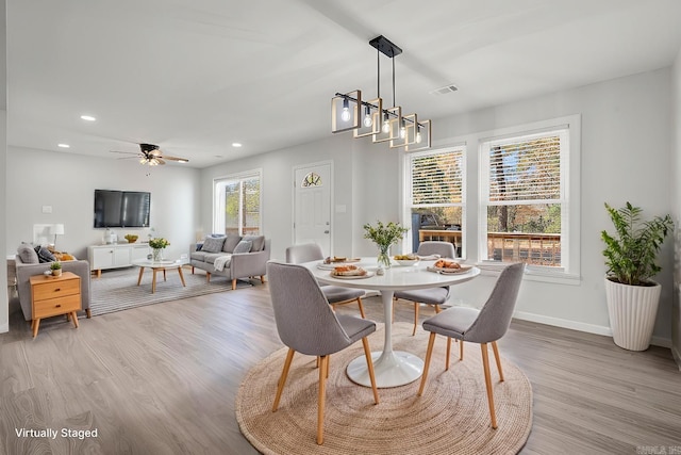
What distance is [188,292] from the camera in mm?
5086

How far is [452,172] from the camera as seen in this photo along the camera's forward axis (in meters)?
4.30

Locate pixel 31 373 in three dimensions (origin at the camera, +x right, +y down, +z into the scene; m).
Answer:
(-2.27, 1.07, 2.44)

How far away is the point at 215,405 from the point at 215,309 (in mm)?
2317

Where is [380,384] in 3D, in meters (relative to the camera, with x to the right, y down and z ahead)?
(0.27, 1.07, 2.26)

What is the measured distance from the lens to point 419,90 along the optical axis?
342cm

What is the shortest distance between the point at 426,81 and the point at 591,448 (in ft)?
9.76

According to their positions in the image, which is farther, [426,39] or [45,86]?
[45,86]

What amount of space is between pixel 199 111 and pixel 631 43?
4269 millimetres

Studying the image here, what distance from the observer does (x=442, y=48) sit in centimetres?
259

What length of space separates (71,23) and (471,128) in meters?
3.90

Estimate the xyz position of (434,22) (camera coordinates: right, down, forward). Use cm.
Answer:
(64, -138, 225)

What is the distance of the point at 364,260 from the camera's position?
3.00m

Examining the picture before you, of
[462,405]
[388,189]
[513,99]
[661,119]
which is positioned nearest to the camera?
[462,405]

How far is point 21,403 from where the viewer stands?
2.04m

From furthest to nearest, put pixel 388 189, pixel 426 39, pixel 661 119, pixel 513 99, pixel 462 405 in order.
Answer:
pixel 388 189 > pixel 513 99 > pixel 661 119 > pixel 426 39 > pixel 462 405

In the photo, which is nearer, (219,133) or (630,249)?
(630,249)

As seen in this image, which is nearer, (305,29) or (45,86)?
(305,29)

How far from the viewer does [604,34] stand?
2398mm

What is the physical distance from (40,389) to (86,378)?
0.80ft

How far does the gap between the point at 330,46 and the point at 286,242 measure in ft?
13.4

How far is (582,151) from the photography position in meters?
3.34

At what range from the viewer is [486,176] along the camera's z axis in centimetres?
403
